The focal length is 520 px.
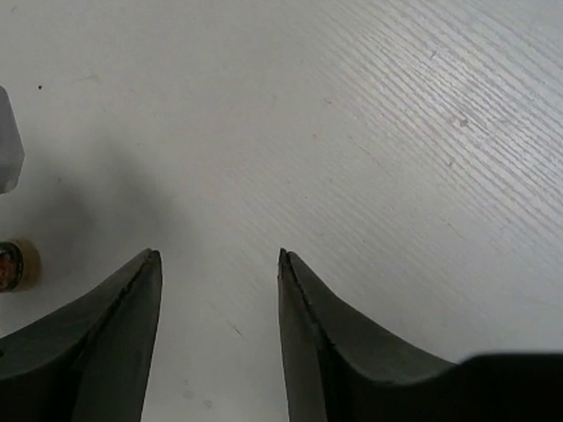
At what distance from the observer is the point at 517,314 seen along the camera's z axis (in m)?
0.275

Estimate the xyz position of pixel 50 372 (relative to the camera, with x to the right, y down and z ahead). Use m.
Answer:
(-0.029, 0.020, 0.064)

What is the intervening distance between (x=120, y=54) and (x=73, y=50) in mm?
44

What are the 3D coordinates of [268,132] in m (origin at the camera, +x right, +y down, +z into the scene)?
(-0.008, -0.048, 0.319)

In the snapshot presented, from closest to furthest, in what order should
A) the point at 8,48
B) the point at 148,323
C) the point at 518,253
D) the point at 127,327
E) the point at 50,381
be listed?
the point at 50,381, the point at 127,327, the point at 148,323, the point at 518,253, the point at 8,48

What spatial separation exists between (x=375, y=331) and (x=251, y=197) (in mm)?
234

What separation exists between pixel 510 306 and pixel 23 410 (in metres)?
0.267

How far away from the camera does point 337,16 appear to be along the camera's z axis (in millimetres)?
306

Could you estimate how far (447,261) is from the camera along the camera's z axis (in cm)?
28.6

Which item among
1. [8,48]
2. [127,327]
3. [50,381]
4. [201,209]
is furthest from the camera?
[8,48]

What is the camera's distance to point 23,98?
0.383m

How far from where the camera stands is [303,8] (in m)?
0.313

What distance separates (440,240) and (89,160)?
0.242 meters

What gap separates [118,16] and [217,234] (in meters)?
0.172

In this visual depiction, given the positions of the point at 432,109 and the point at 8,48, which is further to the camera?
the point at 8,48

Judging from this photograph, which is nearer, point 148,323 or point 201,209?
point 148,323

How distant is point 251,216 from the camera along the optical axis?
32.2 centimetres

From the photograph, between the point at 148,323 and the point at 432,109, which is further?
the point at 432,109

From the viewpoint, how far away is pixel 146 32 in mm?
348

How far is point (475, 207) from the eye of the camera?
11.10 inches

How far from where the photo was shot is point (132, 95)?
0.351 m

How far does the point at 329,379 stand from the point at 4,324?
0.391 metres

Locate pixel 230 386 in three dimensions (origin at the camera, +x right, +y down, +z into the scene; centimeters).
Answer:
(-3.2, 11.1, 32.5)
